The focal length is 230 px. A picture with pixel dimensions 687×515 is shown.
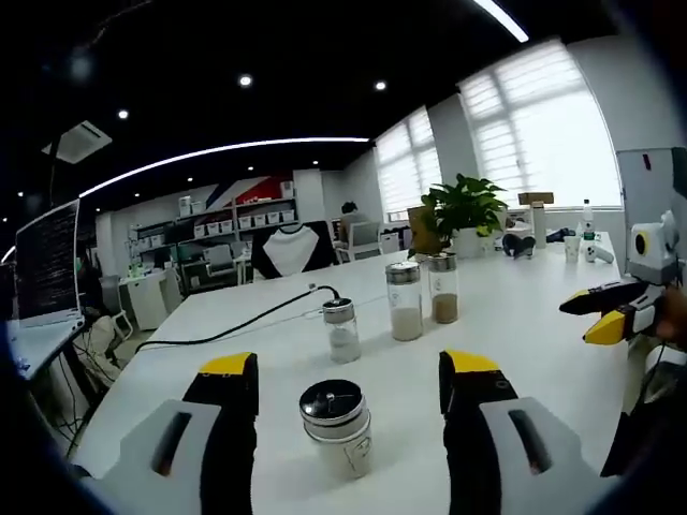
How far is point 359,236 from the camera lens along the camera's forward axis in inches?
105.71

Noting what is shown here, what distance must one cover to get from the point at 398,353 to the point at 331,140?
401.8 cm

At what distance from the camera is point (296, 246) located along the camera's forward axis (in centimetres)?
122.5

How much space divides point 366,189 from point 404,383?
4889 millimetres

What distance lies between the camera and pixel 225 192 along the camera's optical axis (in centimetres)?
455.7

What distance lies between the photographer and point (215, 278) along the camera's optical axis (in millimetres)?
4170

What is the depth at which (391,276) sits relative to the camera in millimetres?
339

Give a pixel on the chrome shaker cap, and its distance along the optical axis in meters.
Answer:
(336, 428), 0.105 meters

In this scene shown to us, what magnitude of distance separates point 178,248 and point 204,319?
327.2cm

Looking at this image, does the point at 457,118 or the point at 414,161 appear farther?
the point at 414,161

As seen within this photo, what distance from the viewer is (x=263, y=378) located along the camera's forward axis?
0.277m

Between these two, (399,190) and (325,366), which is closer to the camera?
(325,366)

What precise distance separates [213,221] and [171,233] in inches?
63.93

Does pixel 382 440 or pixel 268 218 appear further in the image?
pixel 268 218

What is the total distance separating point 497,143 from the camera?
6.279ft

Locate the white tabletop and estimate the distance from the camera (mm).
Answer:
(514, 322), 307 mm

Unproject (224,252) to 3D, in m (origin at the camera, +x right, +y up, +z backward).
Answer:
(-2.488, 0.053, -3.975)

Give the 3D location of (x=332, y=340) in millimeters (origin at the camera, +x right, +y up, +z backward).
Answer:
(-26, -122, -307)

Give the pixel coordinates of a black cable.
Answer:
(242, 325)

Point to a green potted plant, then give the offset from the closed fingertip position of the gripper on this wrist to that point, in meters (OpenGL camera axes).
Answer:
(464, 214), offset (0.482, 0.225, -0.731)

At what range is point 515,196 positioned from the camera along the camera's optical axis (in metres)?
1.895
